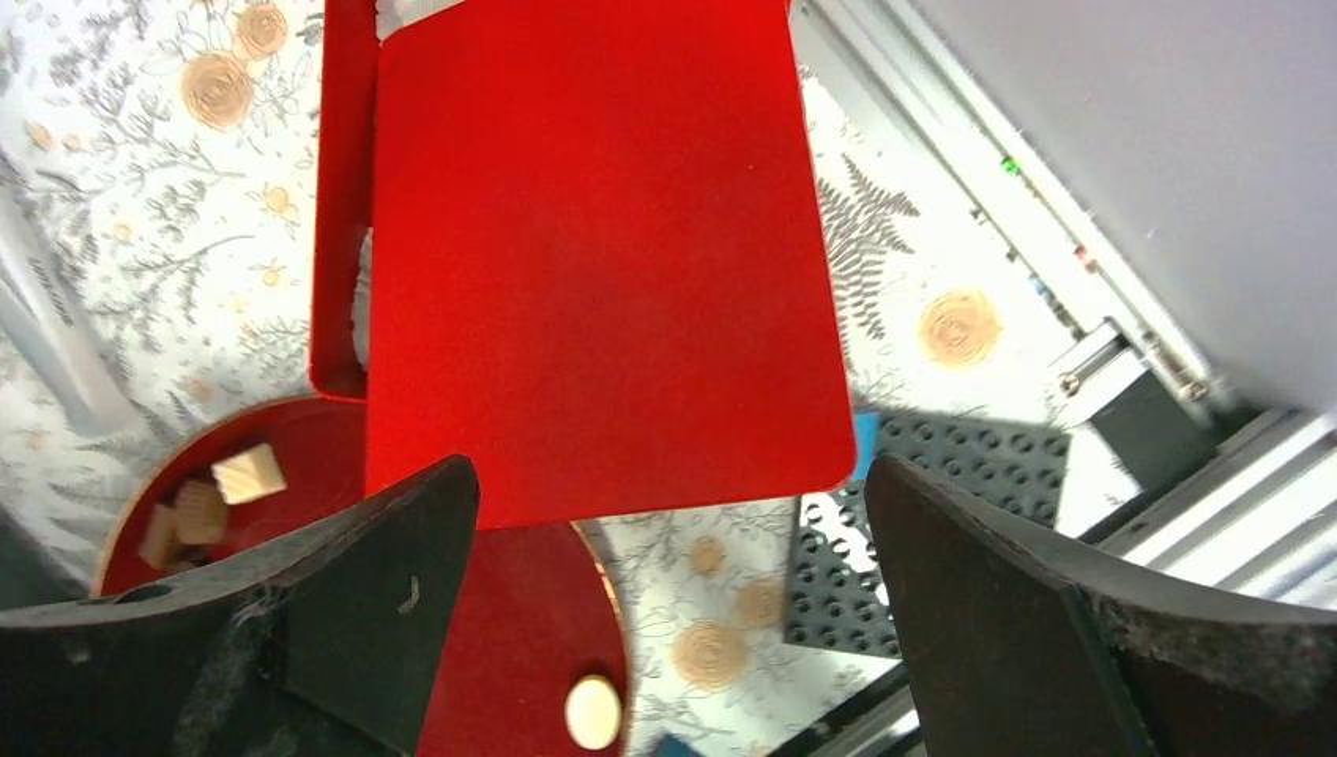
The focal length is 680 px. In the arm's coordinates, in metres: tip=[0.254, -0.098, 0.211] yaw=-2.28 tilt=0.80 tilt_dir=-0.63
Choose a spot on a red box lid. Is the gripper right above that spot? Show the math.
Red box lid: pixel (606, 354)
Spot straight below the gripper: (699, 414)
Error right in the image ≈ -0.037 m
Error up in the image ≈ 0.021 m
Image right, in the arm's axes = (cos(yaw), sin(yaw)) = (cos(-2.28), sin(-2.28)) = (-0.651, -0.759)
Image up, in the arm's axes = (-sin(yaw), cos(yaw)) = (0.759, -0.651)
Move = error right * image right + error up * image up = -0.037 * (-0.651, -0.759) + 0.021 * (0.759, -0.651) = (0.040, 0.014) m
New position = tip + move = (0.254, -0.098) + (0.040, 0.014) = (0.294, -0.084) m
Distance to move = sqrt(0.040^2 + 0.014^2) = 0.042 m
Lined up (within 0.02 m)? 0.042 >= 0.02, so no
